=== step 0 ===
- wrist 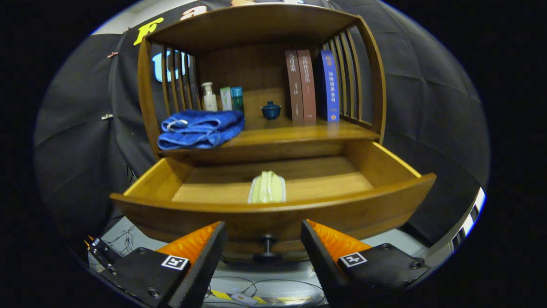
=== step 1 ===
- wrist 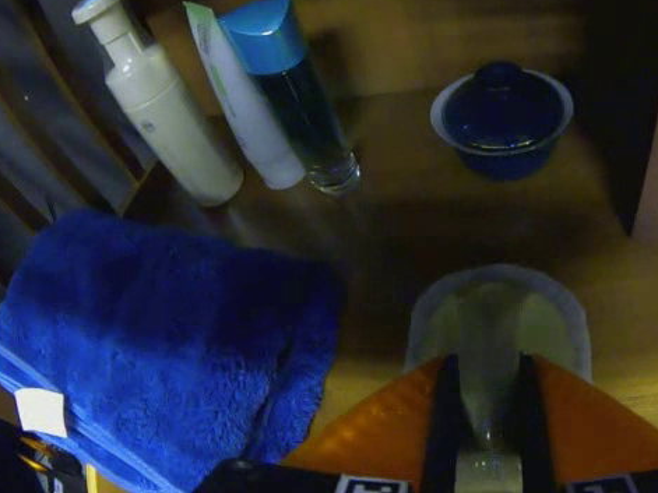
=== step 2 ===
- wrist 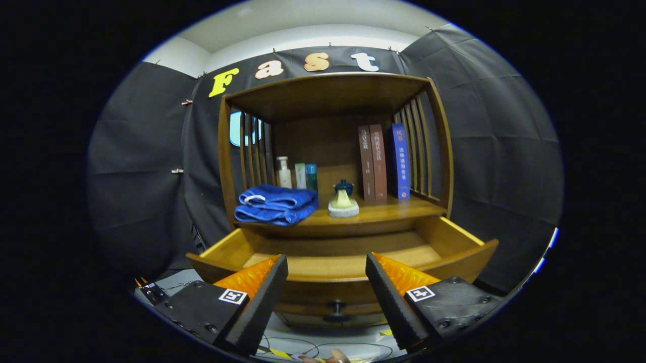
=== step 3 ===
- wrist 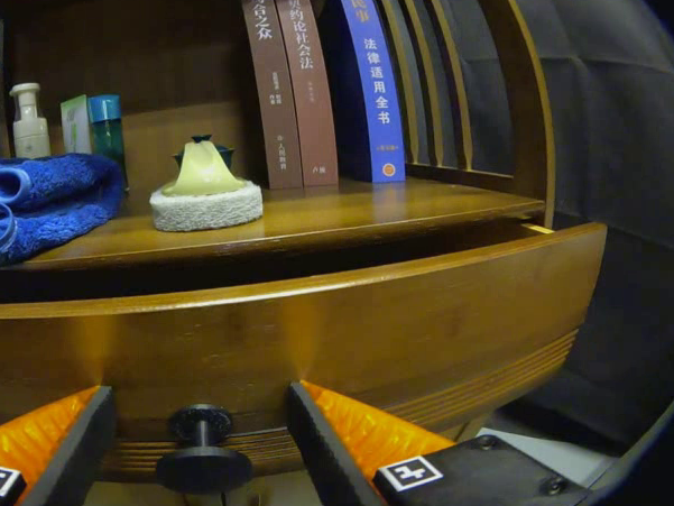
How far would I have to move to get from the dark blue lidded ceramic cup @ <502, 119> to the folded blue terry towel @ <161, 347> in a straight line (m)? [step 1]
0.198 meters
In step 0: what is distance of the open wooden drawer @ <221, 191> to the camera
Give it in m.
0.348 meters
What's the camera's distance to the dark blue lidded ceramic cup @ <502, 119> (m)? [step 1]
0.201 meters
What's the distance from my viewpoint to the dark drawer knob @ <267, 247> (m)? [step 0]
0.151 meters
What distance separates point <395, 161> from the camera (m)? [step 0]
0.239 meters
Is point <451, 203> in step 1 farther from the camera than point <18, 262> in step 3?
Yes
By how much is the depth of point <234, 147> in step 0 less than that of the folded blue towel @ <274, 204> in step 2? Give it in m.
0.060 meters
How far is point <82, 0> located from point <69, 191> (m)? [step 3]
0.445 meters
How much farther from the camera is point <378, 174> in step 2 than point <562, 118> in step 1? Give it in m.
0.303 meters
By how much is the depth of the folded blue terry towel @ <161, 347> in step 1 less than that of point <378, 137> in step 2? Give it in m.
0.297 meters
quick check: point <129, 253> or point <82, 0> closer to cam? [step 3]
Point <129, 253>
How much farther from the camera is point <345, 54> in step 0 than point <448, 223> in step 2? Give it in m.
0.067 meters
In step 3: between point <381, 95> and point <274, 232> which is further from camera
Point <381, 95>
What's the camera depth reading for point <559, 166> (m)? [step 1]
0.232 meters
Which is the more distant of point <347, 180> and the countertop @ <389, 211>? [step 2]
Point <347, 180>
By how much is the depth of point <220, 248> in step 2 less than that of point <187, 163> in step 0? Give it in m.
0.138 meters
